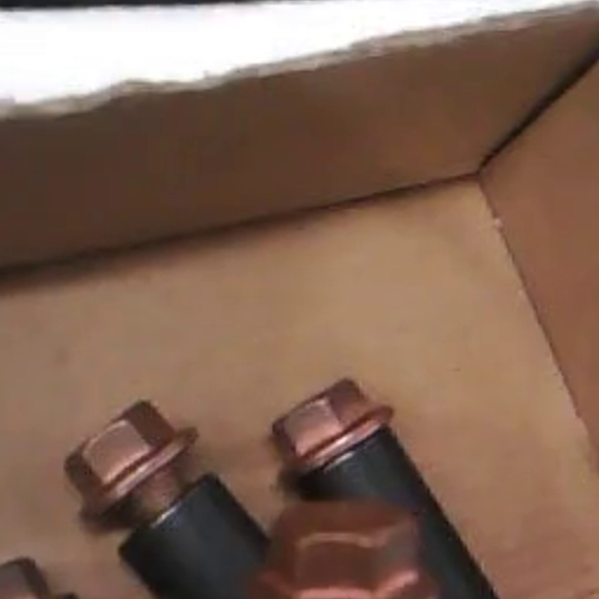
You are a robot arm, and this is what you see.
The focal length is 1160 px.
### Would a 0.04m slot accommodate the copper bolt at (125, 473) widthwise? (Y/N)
Y

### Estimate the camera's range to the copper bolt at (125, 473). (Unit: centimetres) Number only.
17.0

